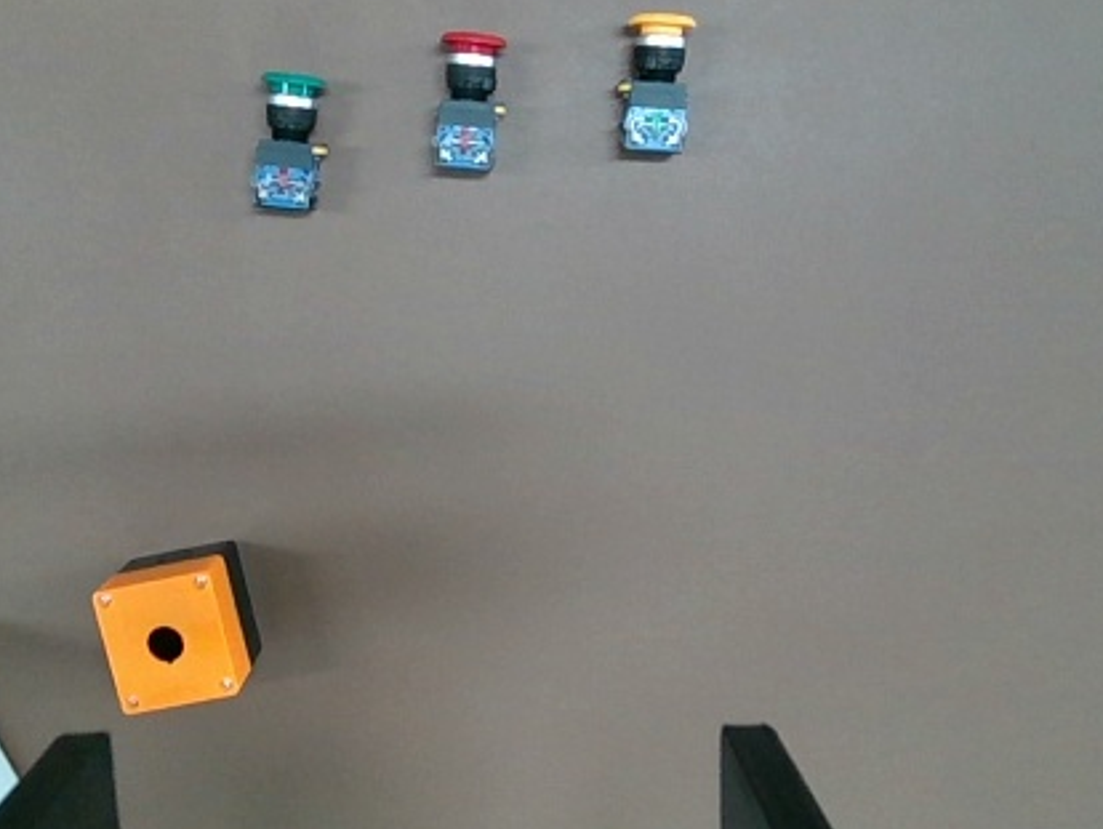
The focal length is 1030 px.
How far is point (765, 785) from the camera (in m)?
0.13
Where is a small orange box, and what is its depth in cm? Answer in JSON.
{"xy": [179, 635], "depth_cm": 61.3}
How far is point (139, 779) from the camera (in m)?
0.68
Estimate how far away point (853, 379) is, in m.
0.64
